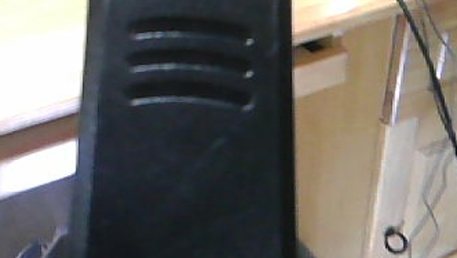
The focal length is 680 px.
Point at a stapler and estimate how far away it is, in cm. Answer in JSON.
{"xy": [185, 152], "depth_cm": 10.2}
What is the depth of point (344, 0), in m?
0.903
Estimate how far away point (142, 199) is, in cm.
9.9
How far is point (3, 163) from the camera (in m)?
0.756
